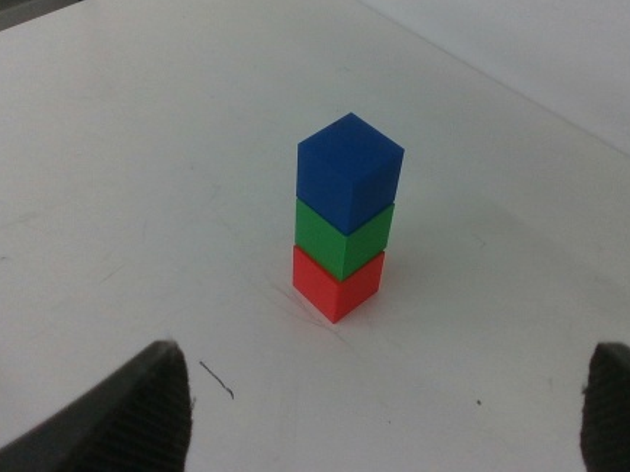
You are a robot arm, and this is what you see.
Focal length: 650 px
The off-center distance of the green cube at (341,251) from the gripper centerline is 15 millimetres left.
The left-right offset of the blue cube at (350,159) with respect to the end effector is 10 millimetres left.
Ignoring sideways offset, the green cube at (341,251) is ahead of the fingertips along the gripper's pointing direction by 314 millimetres.
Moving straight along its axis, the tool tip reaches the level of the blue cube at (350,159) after 303 millimetres.
